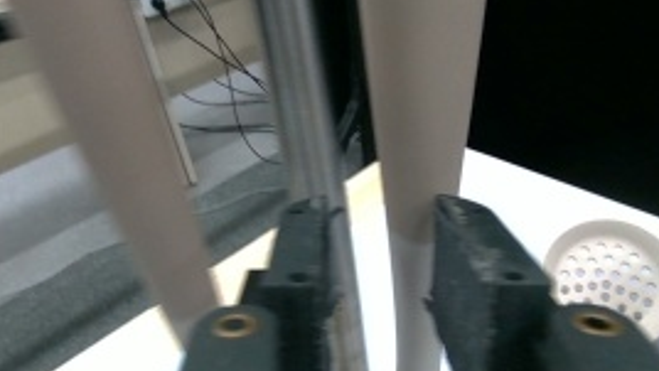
Say how far the spot at pixel 404,45 is from the spot at pixel 84,313. Measure in centimetres. Around 142.5 cm.
From the camera, how far is the spot at pixel 84,313, in centimetres? The camera is 132.0 cm from the spot at pixel 84,313.
Is the spot at pixel 584,35 at less than 43 cm from the camera? No.
Tell me how far into the scene the spot at pixel 28,296 sits, measured from the camera. Measure in centimetres. I'd estimate 139.8 cm.
